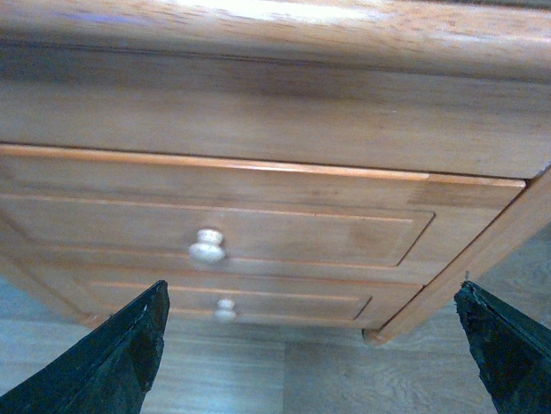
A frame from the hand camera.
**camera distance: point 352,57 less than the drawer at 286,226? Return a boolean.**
True

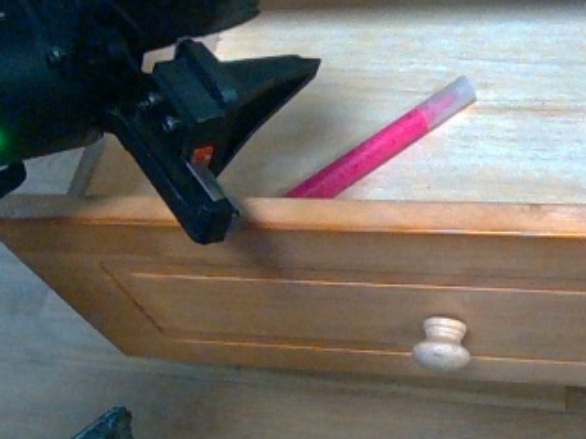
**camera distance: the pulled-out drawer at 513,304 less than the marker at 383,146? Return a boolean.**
True

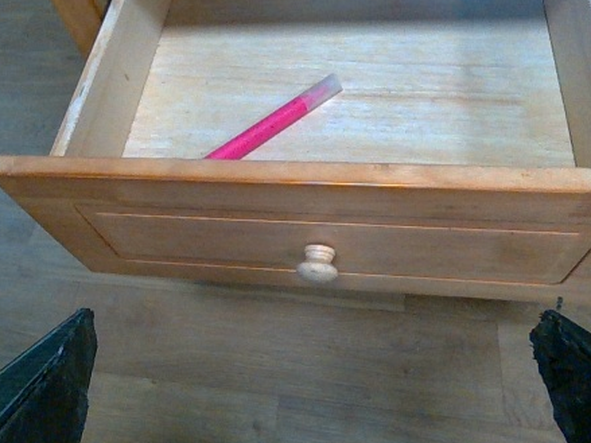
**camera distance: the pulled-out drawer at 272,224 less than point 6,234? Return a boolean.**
True

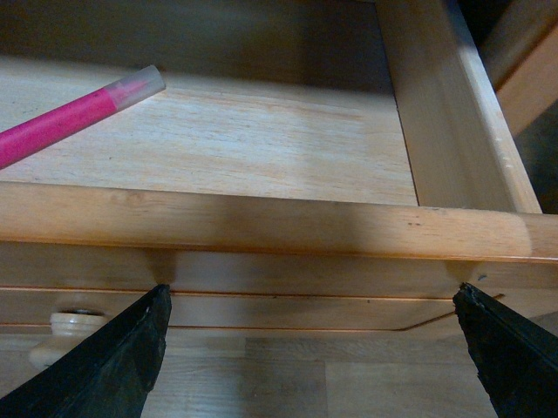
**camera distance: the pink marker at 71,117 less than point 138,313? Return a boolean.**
False

